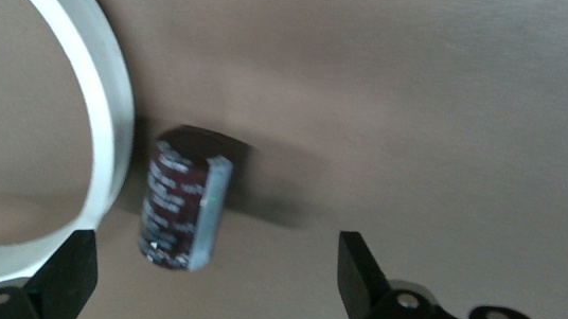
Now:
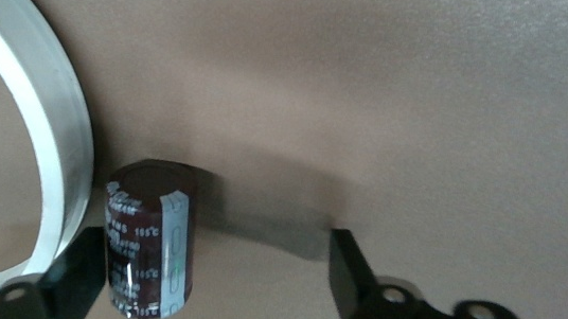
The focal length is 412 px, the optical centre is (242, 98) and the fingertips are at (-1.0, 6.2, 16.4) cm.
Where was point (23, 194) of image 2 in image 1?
[67, 163]
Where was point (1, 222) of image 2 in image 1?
[45, 189]
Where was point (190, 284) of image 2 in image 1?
[215, 244]
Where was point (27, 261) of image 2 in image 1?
[68, 226]
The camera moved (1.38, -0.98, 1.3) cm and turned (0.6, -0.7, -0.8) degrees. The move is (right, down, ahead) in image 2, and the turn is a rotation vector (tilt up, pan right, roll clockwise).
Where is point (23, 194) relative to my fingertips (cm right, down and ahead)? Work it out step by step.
Same point in image 1: (67, 163)
Lens distortion: small
Corrected for the turn = (67, 163) rotated by (-0.6, 0.7, 0.8) degrees = (72, 165)
Parallax in x = 72 - 23 = 49 px
Pixels from centre = 72 - 242 = -170 px
Depth = (focal length * move right - pixels from centre * move ahead) / parallax = (412 * 1.38 - (-170) * 1.3) / 49 = (568.56 - (-221)) / 49 = 789.56 / 49 = 16.1 cm
Right of the camera = (x - centre x) * depth / focal length = (23 - 242) * 16.1 / 412 = -8.6 cm
Down from the camera = (y - centre y) * depth / focal length = (194 - 98) * 16.1 / 412 = 3.8 cm
From the fingertips = (right, down, depth) - fingertips = (-8.6, 3.8, 16.1) - (-1.0, 6.2, 16.4) = (-7.6, -2.4, -0.3) cm
Between the fingers? no
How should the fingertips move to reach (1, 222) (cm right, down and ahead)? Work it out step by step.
Same point in image 1: (45, 189)
Lens distortion: small
Corrected for the turn = (45, 189) rotated by (-0.6, 0.7, 0.8) degrees = (49, 190)
Parallax in x = 49 - 1 = 48 px
Pixels from centre = 49 - 242 = -193 px
Depth = (focal length * move right - pixels from centre * move ahead) / parallax = (412 * 1.38 - (-193) * 1.3) / 48 = (568.56 - (-250.9)) / 48 = 819.46 / 48 = 17.1 cm
Right of the camera = (x - centre x) * depth / focal length = (1 - 242) * 17.1 / 412 = -10.0 cm
Down from the camera = (y - centre y) * depth / focal length = (222 - 98) * 17.1 / 412 = 5.1 cm
From the fingertips = (right, down, depth) - fingertips = (-10.0, 5.1, 17.1) - (-1.0, 6.2, 16.4) = (-9.0, -1.1, 0.7) cm
Between the fingers? no
